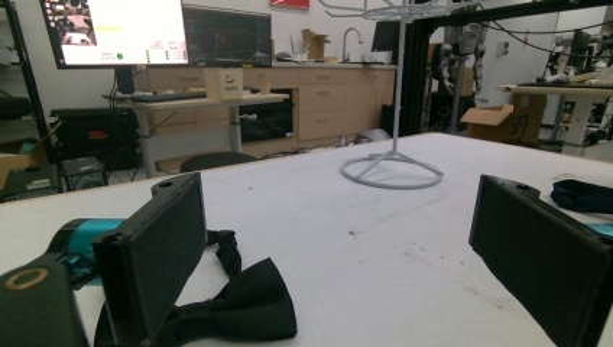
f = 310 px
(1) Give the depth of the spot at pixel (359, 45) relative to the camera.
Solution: about 3.39 m
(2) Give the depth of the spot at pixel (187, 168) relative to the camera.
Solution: about 1.18 m
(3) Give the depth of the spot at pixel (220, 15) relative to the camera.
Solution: about 1.79 m
